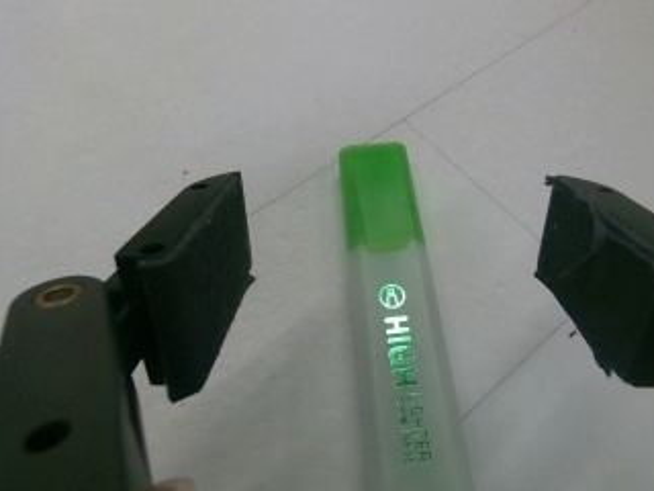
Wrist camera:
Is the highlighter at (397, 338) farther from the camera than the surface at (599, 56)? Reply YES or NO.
NO
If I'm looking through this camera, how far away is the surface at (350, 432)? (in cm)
12.2
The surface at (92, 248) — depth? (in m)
0.158
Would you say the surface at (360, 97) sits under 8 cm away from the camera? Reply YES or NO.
NO
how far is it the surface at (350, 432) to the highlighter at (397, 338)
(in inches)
1.2
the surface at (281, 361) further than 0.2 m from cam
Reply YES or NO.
NO
